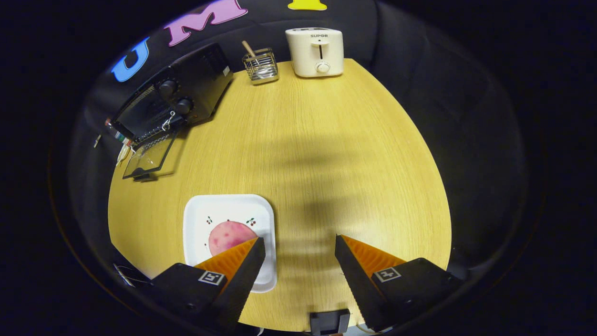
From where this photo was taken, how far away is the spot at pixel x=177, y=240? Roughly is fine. 19 cm.
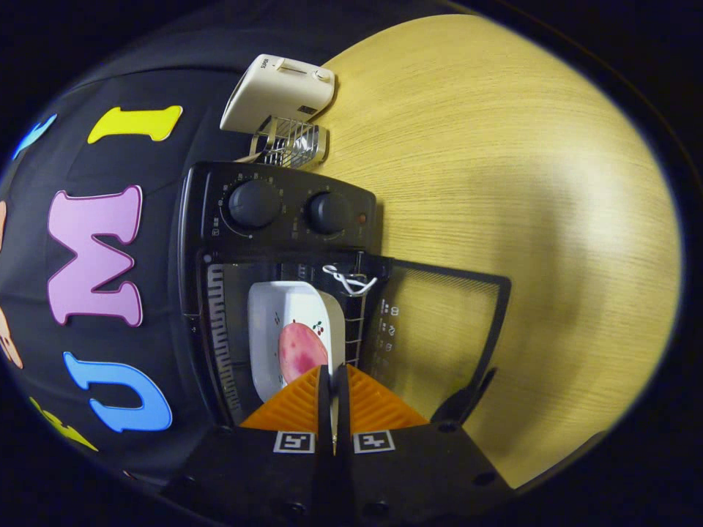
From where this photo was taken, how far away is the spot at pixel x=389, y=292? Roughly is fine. 25 cm.
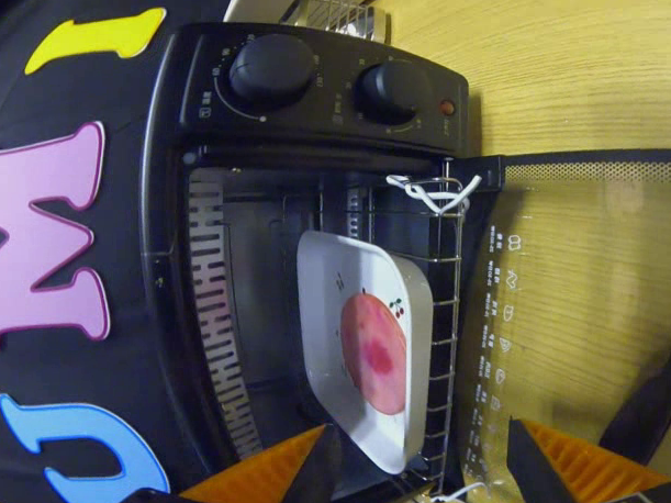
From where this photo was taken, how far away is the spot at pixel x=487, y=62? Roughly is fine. 20 cm.
